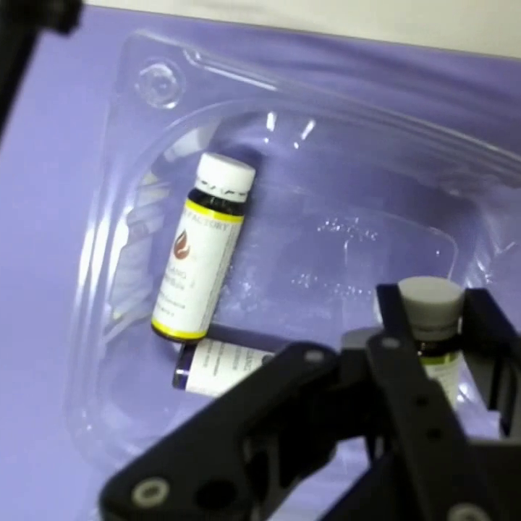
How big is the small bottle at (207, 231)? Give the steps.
Actual size: about 8.1 cm
Opposite edges: (173, 341), (230, 158)
Size in pixels = sqrt((230 - 173)^2 + (341 - 158)^2) = 192 px
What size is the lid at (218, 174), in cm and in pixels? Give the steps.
Actual size: about 2.2 cm
Opposite edges: (198, 168), (251, 186)
Size in pixels = sqrt((251 - 198)^2 + (186 - 168)^2) = 56 px
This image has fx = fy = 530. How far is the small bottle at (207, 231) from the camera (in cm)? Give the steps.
Distance = focal length * actual size / size in pixels = 530 * 8.1 / 192 = 22.4 cm
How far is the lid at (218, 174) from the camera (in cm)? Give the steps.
Distance = focal length * actual size / size in pixels = 530 * 2.2 / 56 = 20.8 cm
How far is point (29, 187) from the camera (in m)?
0.219
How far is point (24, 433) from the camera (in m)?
0.251
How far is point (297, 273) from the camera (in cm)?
24.3
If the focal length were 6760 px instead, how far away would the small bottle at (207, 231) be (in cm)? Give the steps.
Distance = focal length * actual size / size in pixels = 6760 * 8.1 / 192 = 285.2 cm
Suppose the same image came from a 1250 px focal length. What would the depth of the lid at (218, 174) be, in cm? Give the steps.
Distance = focal length * actual size / size in pixels = 1250 * 2.2 / 56 = 49.1 cm
